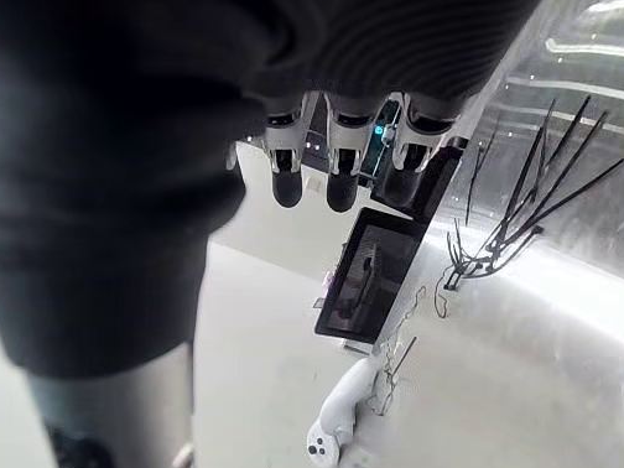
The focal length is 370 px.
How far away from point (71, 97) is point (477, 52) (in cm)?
7.3

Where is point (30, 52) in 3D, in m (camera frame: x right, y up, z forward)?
(-0.030, 0.019, 0.041)

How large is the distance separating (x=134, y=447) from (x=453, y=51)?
0.096 m

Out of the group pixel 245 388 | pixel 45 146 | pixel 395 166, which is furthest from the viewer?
pixel 245 388

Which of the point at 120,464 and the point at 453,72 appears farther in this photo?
the point at 453,72

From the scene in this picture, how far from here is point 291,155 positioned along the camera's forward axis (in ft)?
0.591

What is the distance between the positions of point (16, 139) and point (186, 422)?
0.186ft

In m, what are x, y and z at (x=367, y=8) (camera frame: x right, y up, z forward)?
(0.009, 0.037, 0.066)

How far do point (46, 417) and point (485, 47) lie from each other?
0.347 ft

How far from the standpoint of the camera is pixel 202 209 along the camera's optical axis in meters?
0.056

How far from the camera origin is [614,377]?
0.591 feet

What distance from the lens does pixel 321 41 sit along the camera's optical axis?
6.9 centimetres

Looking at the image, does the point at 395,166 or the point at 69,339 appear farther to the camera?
the point at 395,166

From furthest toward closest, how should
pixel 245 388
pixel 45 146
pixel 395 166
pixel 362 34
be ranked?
1. pixel 245 388
2. pixel 395 166
3. pixel 362 34
4. pixel 45 146

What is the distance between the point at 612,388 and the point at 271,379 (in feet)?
2.507

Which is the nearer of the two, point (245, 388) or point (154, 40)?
point (154, 40)

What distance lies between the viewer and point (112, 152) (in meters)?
0.047

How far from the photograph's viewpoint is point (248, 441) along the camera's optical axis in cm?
74.8

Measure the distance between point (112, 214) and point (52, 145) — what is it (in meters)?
0.010

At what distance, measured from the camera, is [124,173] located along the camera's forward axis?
0.048 m

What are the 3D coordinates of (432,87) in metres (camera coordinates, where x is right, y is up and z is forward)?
(0.027, 0.032, 0.088)

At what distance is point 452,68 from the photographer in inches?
3.28

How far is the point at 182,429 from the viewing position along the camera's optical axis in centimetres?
6.9
